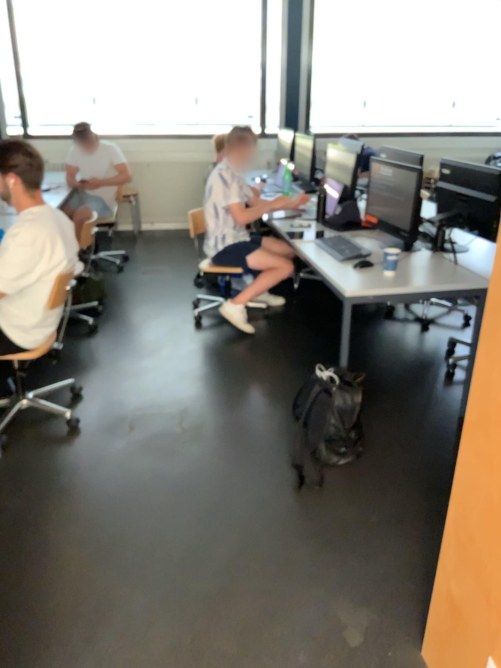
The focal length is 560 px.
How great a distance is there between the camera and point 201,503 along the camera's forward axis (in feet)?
7.52

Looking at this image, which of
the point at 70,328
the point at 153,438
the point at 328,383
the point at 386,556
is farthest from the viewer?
the point at 70,328

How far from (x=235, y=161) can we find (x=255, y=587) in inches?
113

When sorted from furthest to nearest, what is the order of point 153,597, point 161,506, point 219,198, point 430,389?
point 219,198, point 430,389, point 161,506, point 153,597

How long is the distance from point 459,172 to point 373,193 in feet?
1.60

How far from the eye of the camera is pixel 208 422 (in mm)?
2857

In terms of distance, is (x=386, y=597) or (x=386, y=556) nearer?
(x=386, y=597)

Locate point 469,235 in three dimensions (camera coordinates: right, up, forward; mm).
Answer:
(1203, 501, 3076)

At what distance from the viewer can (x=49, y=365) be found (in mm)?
3230

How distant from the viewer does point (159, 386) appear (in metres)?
3.21

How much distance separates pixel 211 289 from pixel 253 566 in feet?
8.04

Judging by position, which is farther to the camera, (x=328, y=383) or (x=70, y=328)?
(x=70, y=328)

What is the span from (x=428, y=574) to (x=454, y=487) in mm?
703

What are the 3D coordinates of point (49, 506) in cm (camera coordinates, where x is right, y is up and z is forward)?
(-80, -72, 226)

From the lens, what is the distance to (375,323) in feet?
13.5

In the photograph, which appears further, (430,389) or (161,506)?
(430,389)

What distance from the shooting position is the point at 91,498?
231 centimetres

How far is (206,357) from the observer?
3561mm

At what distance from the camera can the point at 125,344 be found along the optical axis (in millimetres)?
3729

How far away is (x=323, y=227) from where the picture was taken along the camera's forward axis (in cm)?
387

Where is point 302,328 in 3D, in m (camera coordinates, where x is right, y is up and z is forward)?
(0.38, -0.01, 3.99)

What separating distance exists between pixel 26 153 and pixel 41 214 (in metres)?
0.26

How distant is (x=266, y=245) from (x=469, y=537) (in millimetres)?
2924
